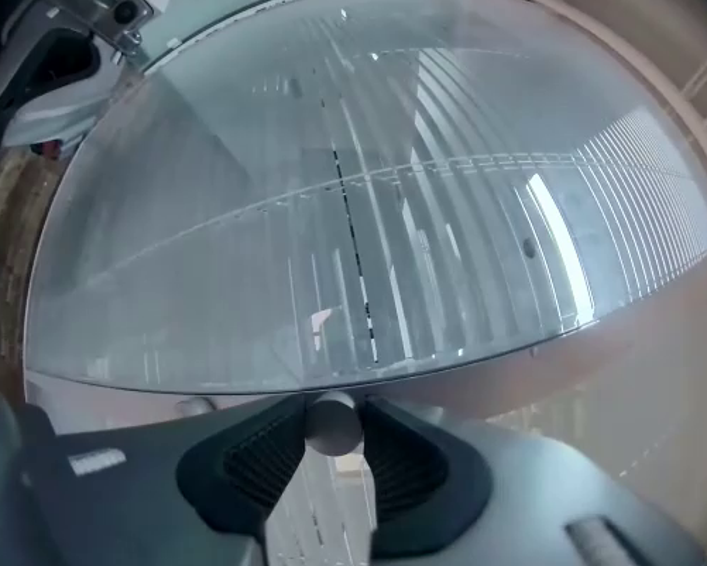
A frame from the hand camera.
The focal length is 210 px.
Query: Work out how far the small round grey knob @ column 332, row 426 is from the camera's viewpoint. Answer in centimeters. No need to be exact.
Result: 9 centimeters
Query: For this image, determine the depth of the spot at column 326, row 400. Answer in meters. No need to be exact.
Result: 0.09 meters
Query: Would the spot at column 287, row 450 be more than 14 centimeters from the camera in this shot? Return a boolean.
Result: false
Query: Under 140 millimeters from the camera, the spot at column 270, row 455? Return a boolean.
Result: true
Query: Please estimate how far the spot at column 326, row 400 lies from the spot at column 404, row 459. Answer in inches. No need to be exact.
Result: 2 inches
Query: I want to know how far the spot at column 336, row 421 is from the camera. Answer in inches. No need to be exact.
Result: 4 inches
